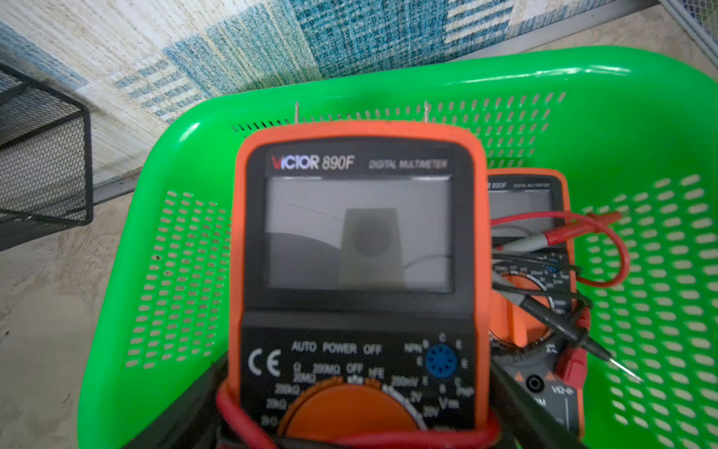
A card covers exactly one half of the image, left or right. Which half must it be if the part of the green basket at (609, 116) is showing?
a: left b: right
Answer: a
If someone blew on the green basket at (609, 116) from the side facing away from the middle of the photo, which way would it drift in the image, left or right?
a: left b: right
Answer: a
